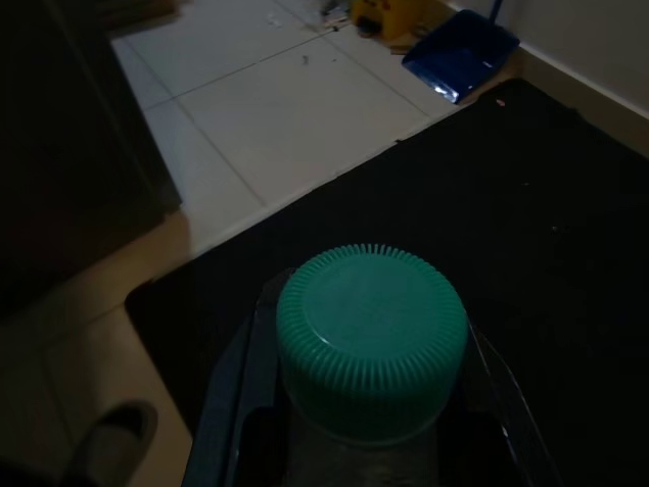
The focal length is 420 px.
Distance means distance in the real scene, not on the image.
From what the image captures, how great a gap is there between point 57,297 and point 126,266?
0.516ft

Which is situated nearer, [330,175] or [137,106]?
[137,106]

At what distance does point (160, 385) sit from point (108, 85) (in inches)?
22.64

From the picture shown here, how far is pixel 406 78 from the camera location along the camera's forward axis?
4.446 feet

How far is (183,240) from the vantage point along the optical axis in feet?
3.31

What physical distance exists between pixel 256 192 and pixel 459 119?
63.6 centimetres

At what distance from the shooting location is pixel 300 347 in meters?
0.06

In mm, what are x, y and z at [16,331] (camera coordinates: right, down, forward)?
(-668, 191, 904)

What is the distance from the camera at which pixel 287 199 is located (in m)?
1.07

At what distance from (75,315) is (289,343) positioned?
3.334 feet

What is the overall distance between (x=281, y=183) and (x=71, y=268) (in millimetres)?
533

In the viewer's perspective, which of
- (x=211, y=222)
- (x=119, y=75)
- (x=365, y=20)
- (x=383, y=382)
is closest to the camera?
(x=383, y=382)

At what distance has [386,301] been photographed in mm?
68

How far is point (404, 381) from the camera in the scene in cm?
6.0

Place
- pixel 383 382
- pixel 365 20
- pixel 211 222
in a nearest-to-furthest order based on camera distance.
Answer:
pixel 383 382 < pixel 211 222 < pixel 365 20

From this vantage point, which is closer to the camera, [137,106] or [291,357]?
[291,357]

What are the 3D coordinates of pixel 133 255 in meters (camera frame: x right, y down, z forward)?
(-0.453, 0.029, 0.986)

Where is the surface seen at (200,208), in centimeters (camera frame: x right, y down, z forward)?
(-31.4, -8.8, 105.8)

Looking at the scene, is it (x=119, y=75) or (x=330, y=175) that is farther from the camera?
(x=330, y=175)

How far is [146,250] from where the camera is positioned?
992 mm

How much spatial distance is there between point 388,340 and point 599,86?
1.39 metres

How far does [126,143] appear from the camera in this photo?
826 mm

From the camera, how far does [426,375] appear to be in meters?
0.06
